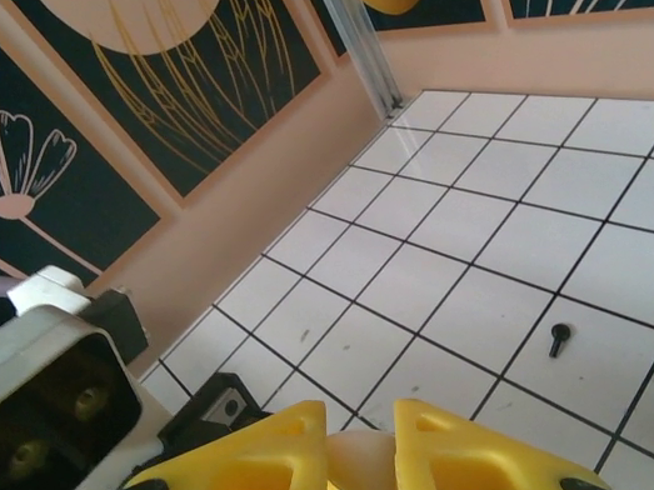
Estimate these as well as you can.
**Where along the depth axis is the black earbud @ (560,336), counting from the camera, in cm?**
42.0 cm

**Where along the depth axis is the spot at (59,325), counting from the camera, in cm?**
12.6 cm

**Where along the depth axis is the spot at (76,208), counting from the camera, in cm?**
63.7 cm

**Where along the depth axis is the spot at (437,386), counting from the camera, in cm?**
45.1 cm

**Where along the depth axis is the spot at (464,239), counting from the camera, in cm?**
56.0 cm

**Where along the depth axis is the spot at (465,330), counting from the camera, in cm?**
47.7 cm

